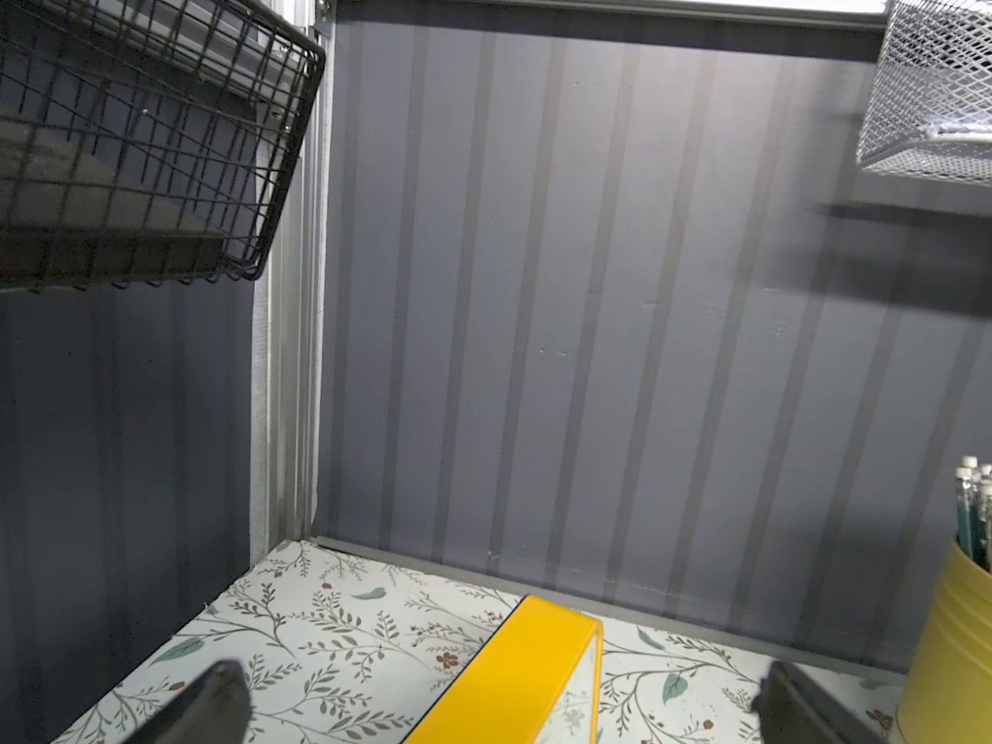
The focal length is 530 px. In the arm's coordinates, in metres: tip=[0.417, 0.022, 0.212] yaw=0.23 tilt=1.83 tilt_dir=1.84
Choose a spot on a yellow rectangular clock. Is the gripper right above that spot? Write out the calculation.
Yellow rectangular clock: pixel (481, 732)
Where the gripper would land: below the image
Gap right in the image ≈ 0.007 m
Gap up in the image ≈ 0.090 m
Image right, in the arm's axes = (cos(yaw), sin(yaw)) = (cos(0.23), sin(0.23)) = (0.974, 0.228)
Image up, in the arm's axes = (-sin(yaw), cos(yaw)) = (-0.228, 0.974)
Move = gap right × image right + gap up × image up = 0.007 × (0.974, 0.228) + 0.090 × (-0.228, 0.974) = (-0.014, 0.089) m
Target = tip + move = (0.417, 0.022) + (-0.014, 0.089) = (0.403, 0.111) m
Distance to move = √((-0.014)² + 0.089²) = 0.090 m
Lined up (within 0.02 m)? 0.090 ≥ 0.02, so no
